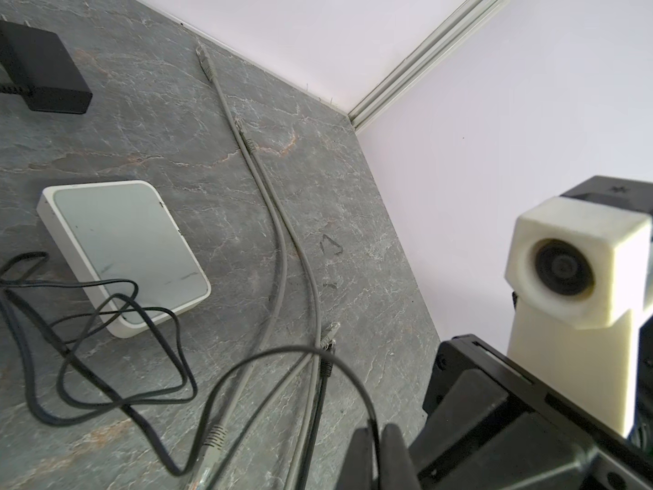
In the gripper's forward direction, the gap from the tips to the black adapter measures 8.1 inches.
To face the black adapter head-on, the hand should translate 9.5 inches left and 4.7 inches up.
